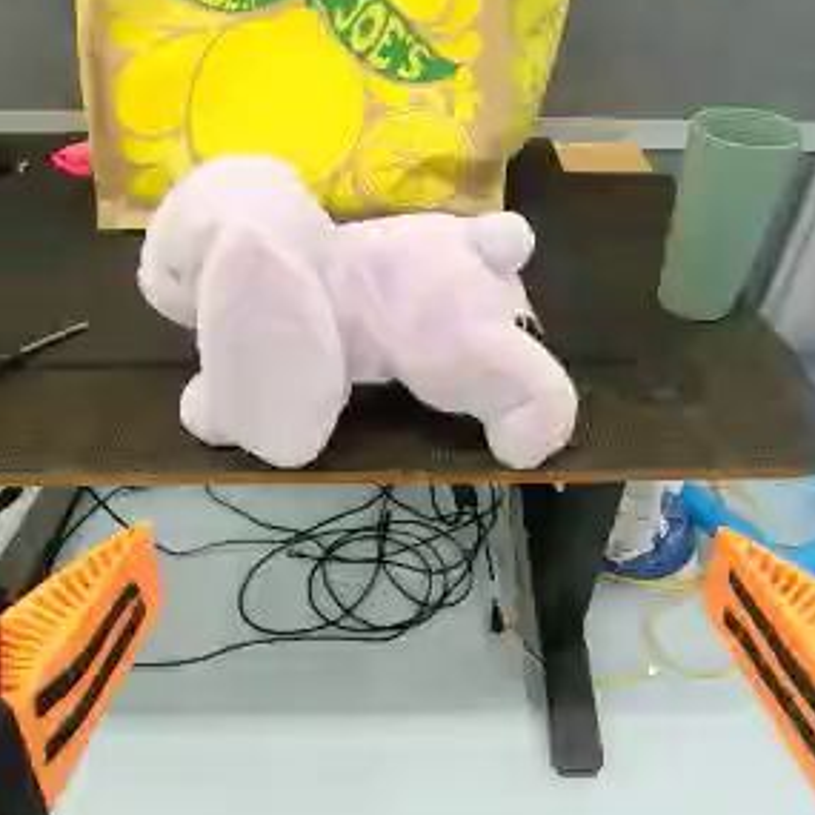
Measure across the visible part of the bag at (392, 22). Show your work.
Physical span ≈ 44.8 cm
Edges: (79, 30), (565, 19)
Span in the image = √((565 - 79)² + (30 - 19)²) = 486 px
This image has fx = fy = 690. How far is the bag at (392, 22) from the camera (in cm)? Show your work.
Distance = focal length · physical span / span in the image = 690 · 44.8 / 486 = 63.6 cm
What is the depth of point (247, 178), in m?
0.406
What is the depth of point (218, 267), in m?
0.382
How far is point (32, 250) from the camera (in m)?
0.683
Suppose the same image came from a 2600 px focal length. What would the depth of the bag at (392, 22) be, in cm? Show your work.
Distance = focal length · physical span / span in the image = 2600 · 44.8 / 486 = 239.7 cm
